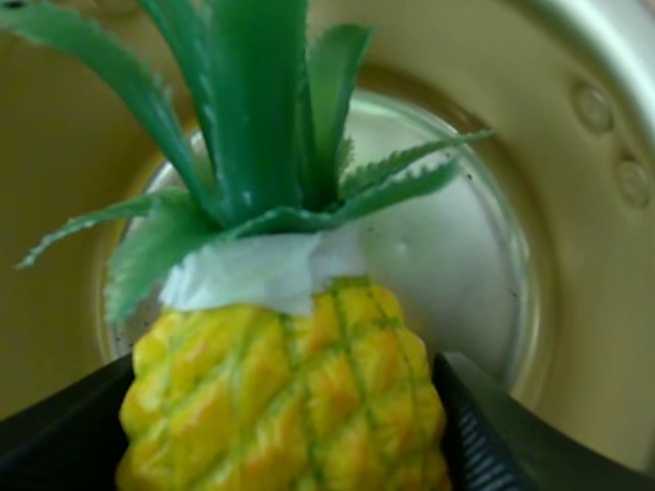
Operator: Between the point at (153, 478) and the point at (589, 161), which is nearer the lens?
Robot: point at (153, 478)
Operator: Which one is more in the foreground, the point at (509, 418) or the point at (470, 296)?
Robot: point at (509, 418)
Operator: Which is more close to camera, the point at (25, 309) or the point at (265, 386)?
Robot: point at (265, 386)
